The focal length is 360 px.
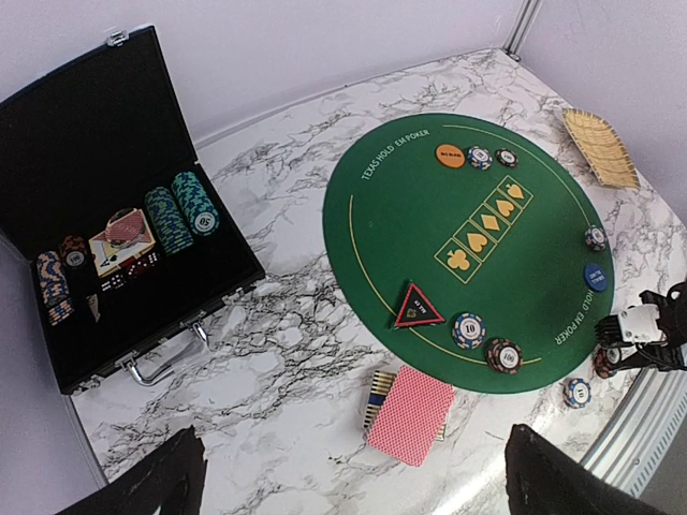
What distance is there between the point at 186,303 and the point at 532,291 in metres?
0.454

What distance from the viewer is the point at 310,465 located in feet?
1.139

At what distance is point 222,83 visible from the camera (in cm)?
48.2

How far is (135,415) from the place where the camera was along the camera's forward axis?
0.347 meters

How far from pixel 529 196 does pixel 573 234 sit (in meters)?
0.098

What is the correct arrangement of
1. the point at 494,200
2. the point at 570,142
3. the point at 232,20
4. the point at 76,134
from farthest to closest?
the point at 570,142, the point at 494,200, the point at 232,20, the point at 76,134

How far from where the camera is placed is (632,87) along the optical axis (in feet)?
1.955

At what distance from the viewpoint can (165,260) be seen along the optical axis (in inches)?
16.35

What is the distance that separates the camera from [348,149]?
21.46 inches

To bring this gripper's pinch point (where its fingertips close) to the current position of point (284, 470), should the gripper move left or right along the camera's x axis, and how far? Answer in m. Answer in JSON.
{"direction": "left", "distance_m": 0.071}

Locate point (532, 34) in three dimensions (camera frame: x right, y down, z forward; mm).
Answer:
(493, -618, 755)

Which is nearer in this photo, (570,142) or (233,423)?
(233,423)

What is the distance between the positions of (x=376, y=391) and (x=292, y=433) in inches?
4.07

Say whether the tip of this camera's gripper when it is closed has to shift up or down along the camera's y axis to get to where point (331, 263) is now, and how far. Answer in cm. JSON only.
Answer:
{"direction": "up", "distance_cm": 5.4}

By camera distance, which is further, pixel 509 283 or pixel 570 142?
pixel 570 142

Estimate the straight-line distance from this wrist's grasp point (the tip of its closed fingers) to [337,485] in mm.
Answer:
307

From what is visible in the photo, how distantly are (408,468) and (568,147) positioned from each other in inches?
25.98

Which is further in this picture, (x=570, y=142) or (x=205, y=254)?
(x=570, y=142)

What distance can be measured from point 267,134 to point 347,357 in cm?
37.0

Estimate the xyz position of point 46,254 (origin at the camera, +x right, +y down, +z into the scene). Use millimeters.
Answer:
(-413, -13, 373)

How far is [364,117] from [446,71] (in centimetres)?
26.8

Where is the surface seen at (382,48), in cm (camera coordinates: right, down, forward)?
(6.2, -41.4, 61.0)

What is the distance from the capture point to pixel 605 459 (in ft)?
1.188

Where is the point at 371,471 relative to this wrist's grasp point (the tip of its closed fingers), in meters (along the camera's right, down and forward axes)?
(0.023, 0.171, 0.256)

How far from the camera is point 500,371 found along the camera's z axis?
40.3cm

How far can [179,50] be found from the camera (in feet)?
1.290

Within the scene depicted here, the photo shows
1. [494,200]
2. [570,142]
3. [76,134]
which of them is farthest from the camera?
[570,142]
